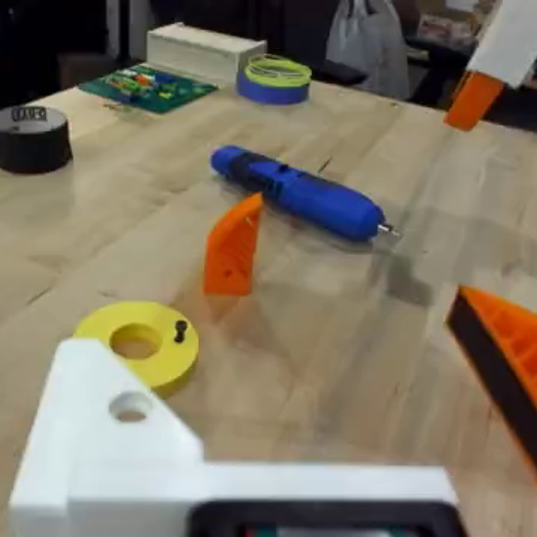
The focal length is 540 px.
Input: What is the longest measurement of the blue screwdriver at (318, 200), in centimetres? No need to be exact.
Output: Around 22 centimeters long.
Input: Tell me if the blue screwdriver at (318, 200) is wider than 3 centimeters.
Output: Yep
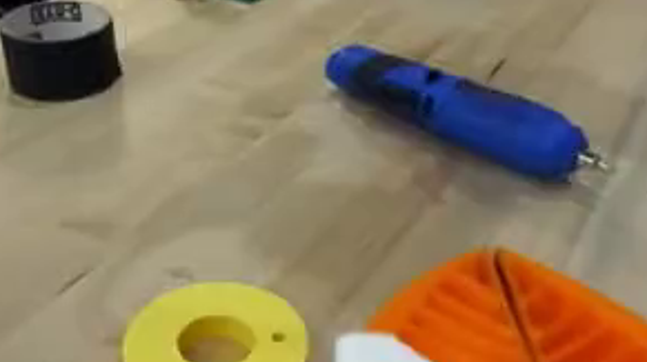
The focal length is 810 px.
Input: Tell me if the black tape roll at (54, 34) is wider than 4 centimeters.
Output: Yep
